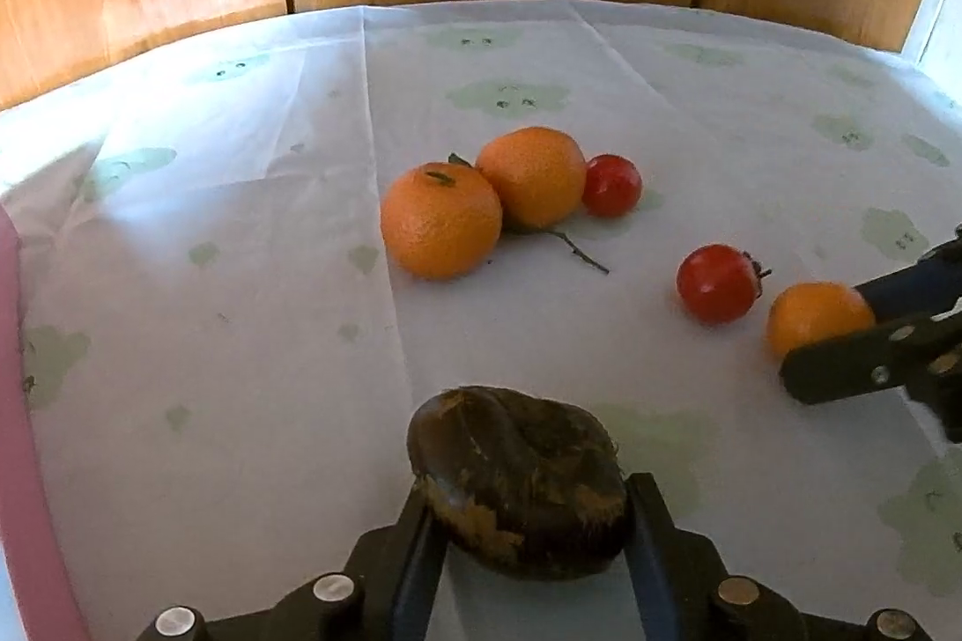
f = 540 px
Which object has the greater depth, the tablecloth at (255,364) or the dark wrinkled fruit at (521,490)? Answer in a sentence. The tablecloth is the more distant one.
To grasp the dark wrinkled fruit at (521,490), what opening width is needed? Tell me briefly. 0.042m
